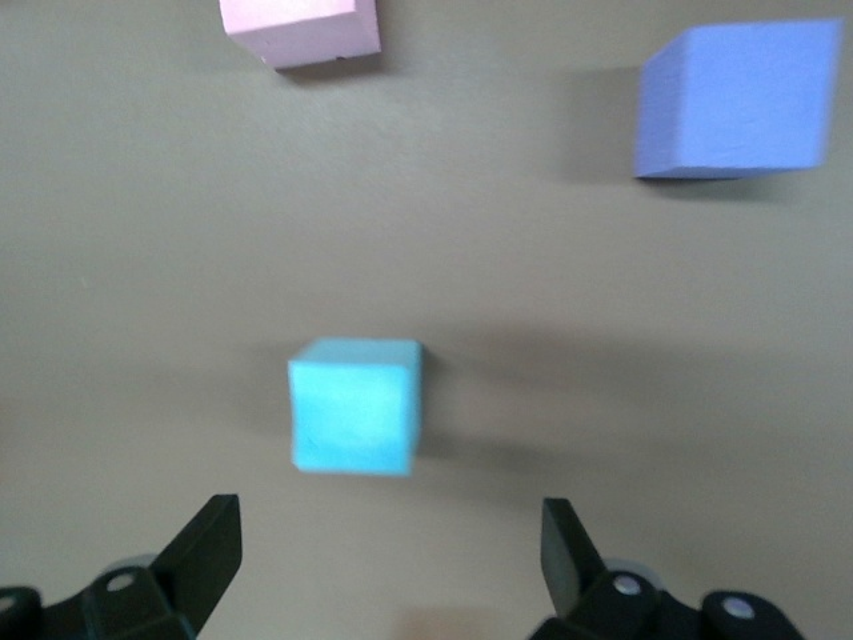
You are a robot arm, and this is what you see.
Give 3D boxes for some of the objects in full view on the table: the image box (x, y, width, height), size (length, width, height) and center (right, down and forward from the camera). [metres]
1. light blue cube: [289, 337, 132, 138], [0.066, 0.064, 0.061], [-0.036, 0.046, 0.302] m

